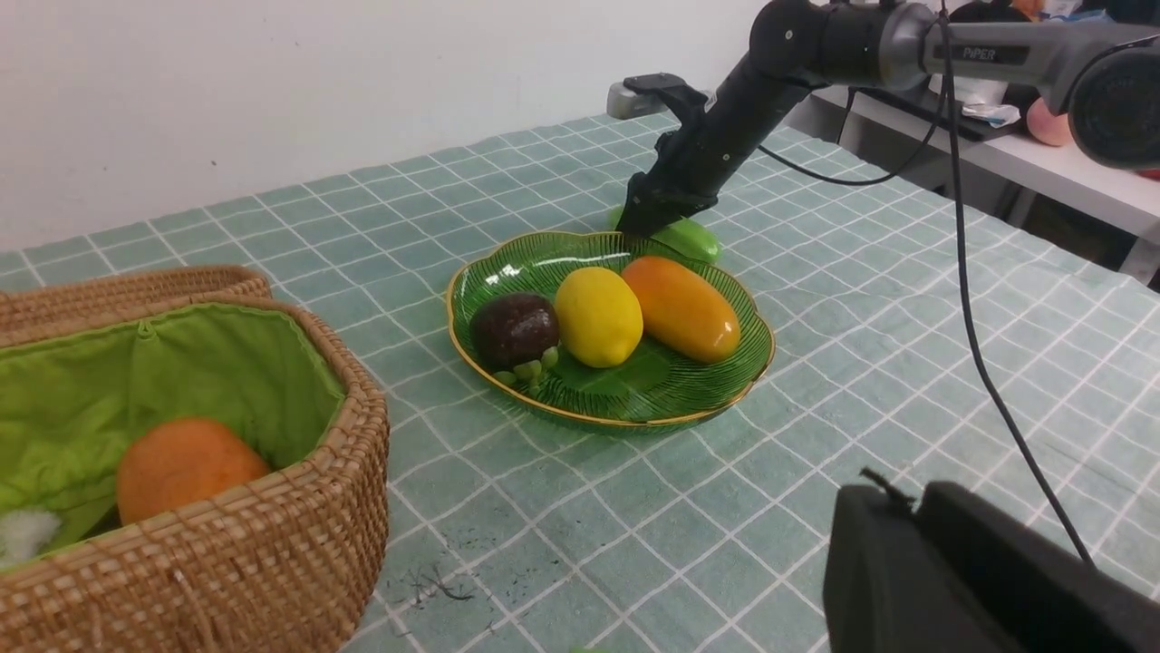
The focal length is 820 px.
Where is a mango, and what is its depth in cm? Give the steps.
Position in the image: (686, 311)
Opposite edges: (622, 273), (738, 344)
Span in pixels = sqrt((738 - 622)^2 + (344 - 273)^2) = 136 px
True span ≈ 10.4 cm
Distance from the camera = focal length * true span / span in pixels = 820 * 10.4 / 136 = 62.7 cm
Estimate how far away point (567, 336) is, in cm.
58.8
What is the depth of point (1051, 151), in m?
1.139
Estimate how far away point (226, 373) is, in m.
0.431
